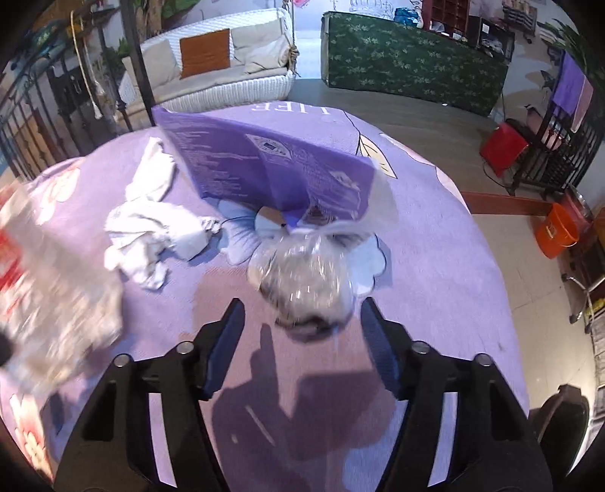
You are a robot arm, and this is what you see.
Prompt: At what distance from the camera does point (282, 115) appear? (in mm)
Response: 252

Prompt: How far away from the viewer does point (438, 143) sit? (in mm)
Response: 1158

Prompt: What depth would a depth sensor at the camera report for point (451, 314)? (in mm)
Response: 127

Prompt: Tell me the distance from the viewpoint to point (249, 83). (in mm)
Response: 901

